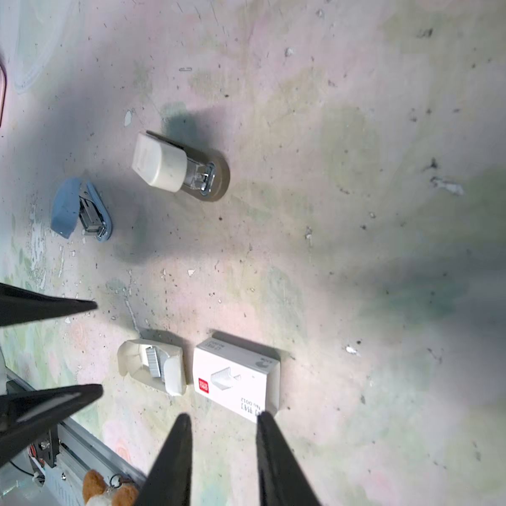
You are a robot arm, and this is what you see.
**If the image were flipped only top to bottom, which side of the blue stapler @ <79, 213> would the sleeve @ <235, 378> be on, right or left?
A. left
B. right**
B

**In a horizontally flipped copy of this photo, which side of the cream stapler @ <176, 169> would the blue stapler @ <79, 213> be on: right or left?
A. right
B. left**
A

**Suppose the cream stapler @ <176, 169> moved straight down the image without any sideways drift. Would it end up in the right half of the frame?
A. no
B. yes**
A

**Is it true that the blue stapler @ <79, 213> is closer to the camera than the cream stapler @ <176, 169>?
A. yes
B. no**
B

